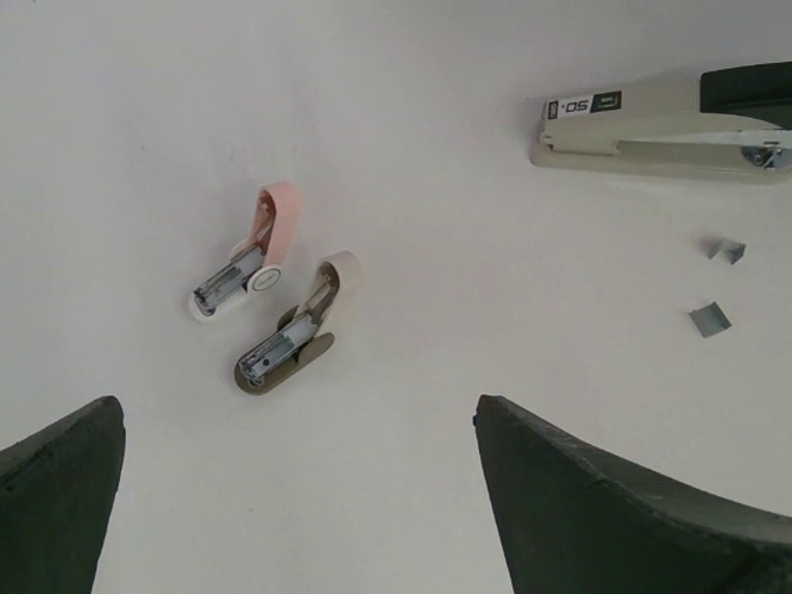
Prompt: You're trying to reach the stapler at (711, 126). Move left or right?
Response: I'm going with right.

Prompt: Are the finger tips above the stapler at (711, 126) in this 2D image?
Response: No.

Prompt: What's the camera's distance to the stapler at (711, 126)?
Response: Roughly 13.0 inches.

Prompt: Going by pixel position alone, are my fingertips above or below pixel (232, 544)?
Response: In the 2D image, the fingertips are above pixel (232, 544).

